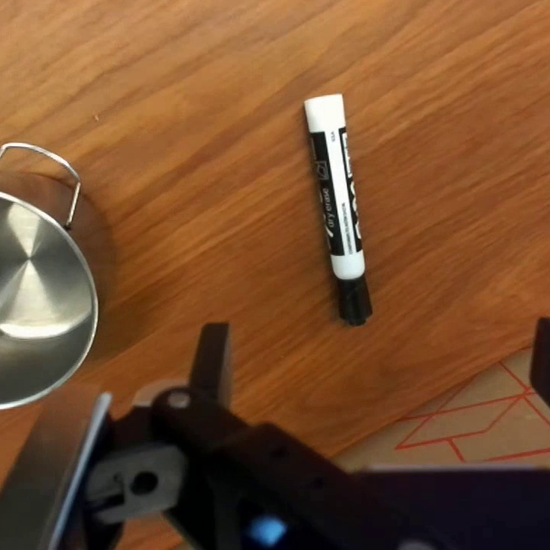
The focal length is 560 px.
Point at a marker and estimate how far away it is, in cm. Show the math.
Pixel: (322, 108)
Edges: (322, 96), (354, 325)
Apparent size = √((354 - 322)² + (325 - 96)²) = 231 px
Real size ≈ 12.3 cm
Depth = focal length · real size / apparent size = 560 · 12.3 / 231 = 29.8 cm
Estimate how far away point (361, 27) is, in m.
0.276
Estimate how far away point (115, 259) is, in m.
0.299
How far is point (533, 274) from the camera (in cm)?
32.6
